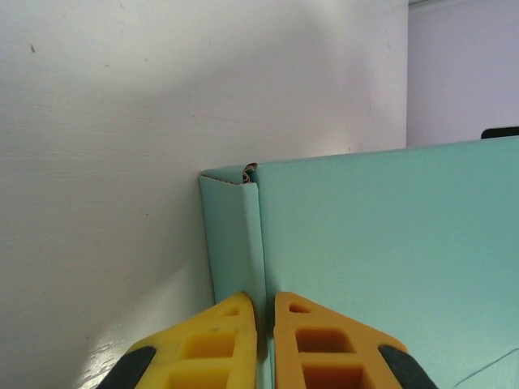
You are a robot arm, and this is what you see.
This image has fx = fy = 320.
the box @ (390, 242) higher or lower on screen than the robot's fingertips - higher
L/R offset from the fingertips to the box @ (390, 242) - right 4.4 cm
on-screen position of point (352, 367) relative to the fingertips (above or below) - below
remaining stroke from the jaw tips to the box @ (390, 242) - 2.4 cm
